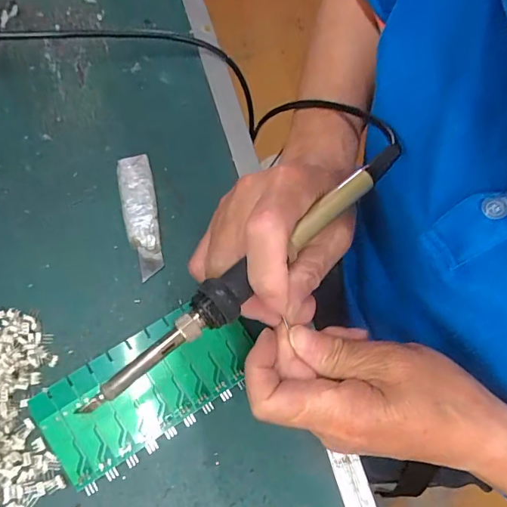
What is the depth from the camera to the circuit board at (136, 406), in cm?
27.8
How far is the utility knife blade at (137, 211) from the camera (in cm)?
31.8
